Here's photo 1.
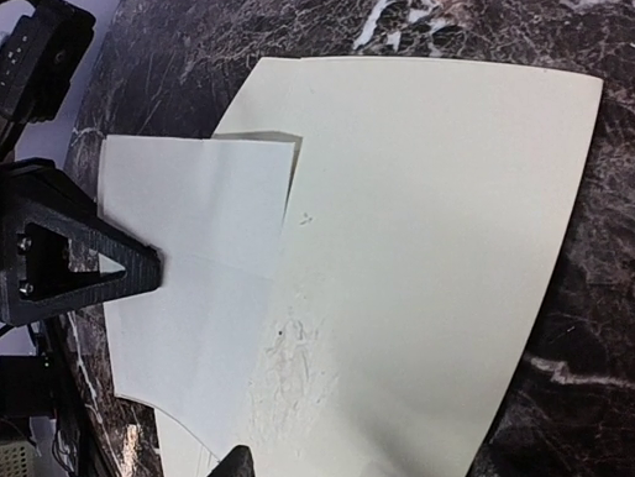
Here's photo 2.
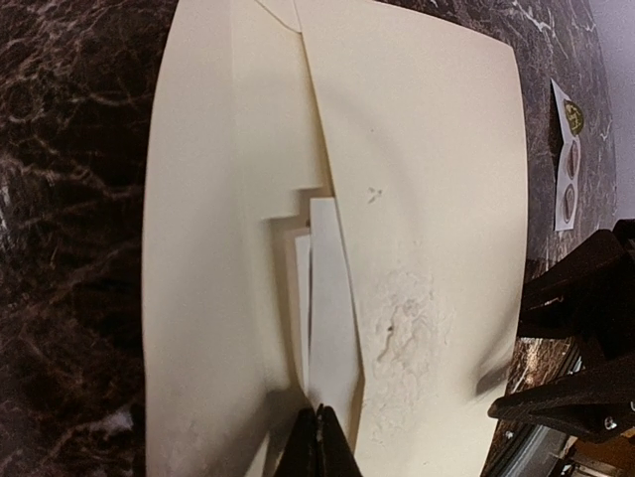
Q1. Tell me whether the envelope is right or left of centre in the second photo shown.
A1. Right

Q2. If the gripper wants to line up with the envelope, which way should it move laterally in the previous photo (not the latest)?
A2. Right

